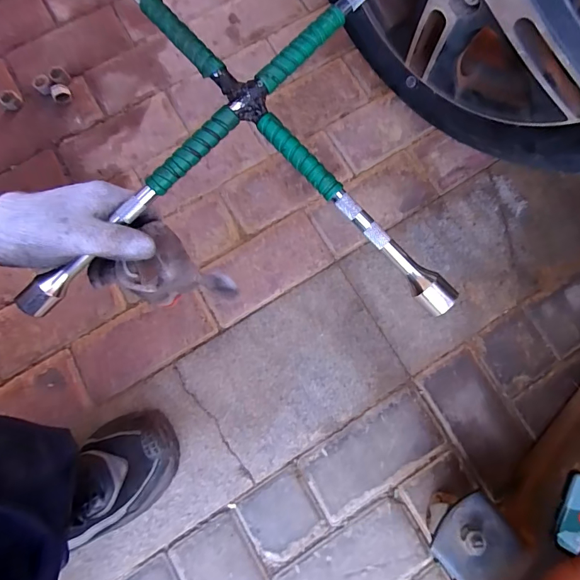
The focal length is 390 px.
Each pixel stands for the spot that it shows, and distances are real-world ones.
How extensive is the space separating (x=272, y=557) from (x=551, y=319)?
1.677ft

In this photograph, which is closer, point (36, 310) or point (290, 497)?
point (36, 310)

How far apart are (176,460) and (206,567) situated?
0.143 metres

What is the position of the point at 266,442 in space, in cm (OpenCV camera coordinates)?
(-3.0, 20.4, 57.6)

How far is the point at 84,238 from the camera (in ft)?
0.988

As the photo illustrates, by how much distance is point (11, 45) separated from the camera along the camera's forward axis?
24.44 inches

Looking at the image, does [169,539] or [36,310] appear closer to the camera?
[36,310]

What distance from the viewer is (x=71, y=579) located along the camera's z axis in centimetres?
57.5

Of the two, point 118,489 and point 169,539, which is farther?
point 169,539

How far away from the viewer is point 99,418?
589 mm

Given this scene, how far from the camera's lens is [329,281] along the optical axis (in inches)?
23.06

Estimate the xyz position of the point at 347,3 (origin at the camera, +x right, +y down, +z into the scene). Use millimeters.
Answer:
(51, -252, 304)

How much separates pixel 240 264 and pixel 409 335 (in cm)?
27.3

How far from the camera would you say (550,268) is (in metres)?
0.573

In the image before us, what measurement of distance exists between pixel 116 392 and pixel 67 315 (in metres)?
0.136

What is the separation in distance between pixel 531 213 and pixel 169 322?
58.7 cm

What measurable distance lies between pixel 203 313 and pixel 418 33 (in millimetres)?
470

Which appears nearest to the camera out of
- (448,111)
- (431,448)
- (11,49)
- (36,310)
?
(36,310)

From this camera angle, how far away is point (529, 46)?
319 mm

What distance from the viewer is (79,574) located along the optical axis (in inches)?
22.69

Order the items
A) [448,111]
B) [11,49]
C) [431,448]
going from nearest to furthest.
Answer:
[448,111] → [431,448] → [11,49]

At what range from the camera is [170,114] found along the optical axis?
61.3cm

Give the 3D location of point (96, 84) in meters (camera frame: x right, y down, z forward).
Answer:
(-0.323, -0.348, 0.625)
